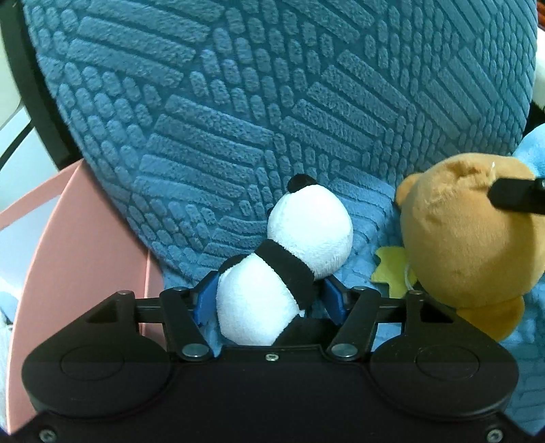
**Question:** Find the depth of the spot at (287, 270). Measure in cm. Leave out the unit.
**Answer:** 12.2

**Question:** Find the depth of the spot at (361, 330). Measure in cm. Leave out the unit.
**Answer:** 7.0

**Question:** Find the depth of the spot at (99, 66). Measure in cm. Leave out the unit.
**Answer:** 9.6

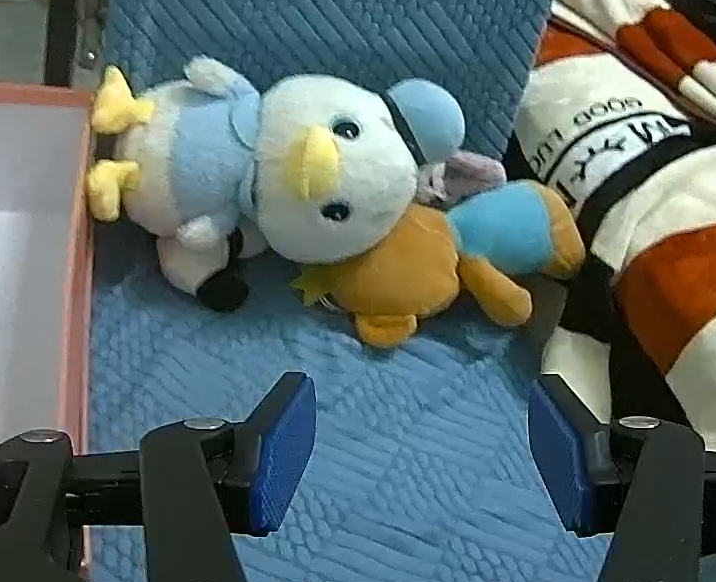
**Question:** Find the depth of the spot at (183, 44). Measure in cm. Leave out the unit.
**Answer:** 56.3

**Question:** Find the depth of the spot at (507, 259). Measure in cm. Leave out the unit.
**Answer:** 60.2

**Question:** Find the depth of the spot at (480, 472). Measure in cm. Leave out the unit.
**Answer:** 52.8

